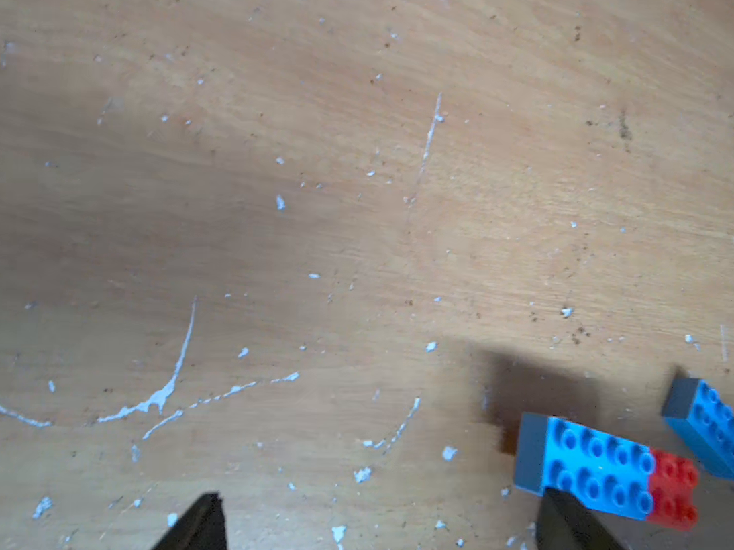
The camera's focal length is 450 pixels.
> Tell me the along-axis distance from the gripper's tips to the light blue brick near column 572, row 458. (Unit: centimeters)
8.2
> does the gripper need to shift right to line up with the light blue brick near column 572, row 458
Yep
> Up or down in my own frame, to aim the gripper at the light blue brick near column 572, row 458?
down
